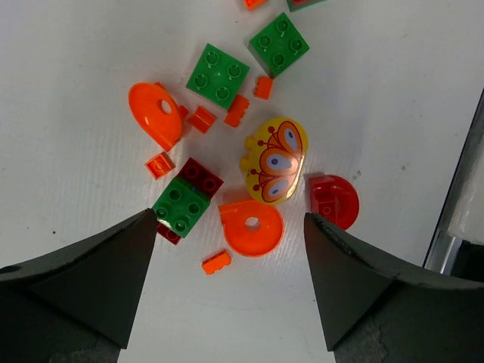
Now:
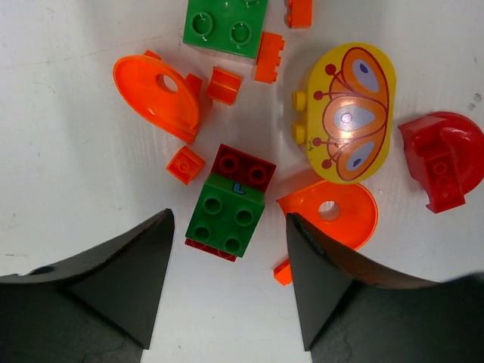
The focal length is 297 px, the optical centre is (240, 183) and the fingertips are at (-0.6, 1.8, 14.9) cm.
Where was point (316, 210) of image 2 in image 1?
[244, 220]
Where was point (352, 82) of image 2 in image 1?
[282, 141]
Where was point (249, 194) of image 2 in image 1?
[200, 195]
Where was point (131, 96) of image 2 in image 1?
[135, 107]
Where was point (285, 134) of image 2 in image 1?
[235, 162]
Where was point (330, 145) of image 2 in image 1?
[261, 176]
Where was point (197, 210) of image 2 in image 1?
[163, 196]
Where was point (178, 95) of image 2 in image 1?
[169, 116]
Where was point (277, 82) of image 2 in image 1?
[239, 128]
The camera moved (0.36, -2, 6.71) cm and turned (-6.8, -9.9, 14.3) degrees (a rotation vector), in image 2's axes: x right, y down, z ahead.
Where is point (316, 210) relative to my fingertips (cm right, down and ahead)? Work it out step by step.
In image 1: (244, 220)
Lens distortion: small
Corrected for the turn = (244, 220) rotated by (6.8, 9.9, -14.3) degrees = (300, 177)
Parallax in y = 177 - 210 = -33 px
Pixels from centre = 177 - 183 = -6 px
Depth = (focal length * move down - pixels from centre * move ahead) / parallax = (297 * (-2) - (-6) * 6.71) / (-33) = (-594 - (-40.26)) / (-33) = -553.74 / (-33) = 16.8 cm
Right of the camera = (x - centre x) * depth / focal length = (316 - 240) * 16.8 / 297 = 4.3 cm
Down from the camera = (y - centre y) * depth / focal length = (210 - 183) * 16.8 / 297 = 1.5 cm
From the fingertips = (right, down, depth) - fingertips = (4.3, 1.5, 16.8) - (-0.6, 1.8, 14.9) = (4.9, -0.3, 1.9) cm
Would closing now pinch that exact spot? maybe
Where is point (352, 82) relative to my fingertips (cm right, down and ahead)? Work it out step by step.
In image 1: (282, 141)
Lens distortion: small
Corrected for the turn = (282, 141) rotated by (6.8, 9.9, -14.3) degrees = (320, 86)
Parallax in x = 320 - 352 = -32 px
Pixels from centre = 320 - 240 = 80 px
Depth = (focal length * move right - pixels from centre * move ahead) / parallax = (297 * 0.36 - 80 * 6.71) / (-32) = (106.92 - 536.8) / (-32) = -429.88 / (-32) = 13.4 cm
Right of the camera = (x - centre x) * depth / focal length = (352 - 240) * 13.4 / 297 = 5.1 cm
Down from the camera = (y - centre y) * depth / focal length = (82 - 183) * 13.4 / 297 = -4.6 cm
From the fingertips = (right, down, depth) - fingertips = (5.1, -4.6, 13.4) - (-0.6, 1.8, 14.9) = (5.7, -6.4, -1.5) cm
Would closing now pinch that exact spot? no
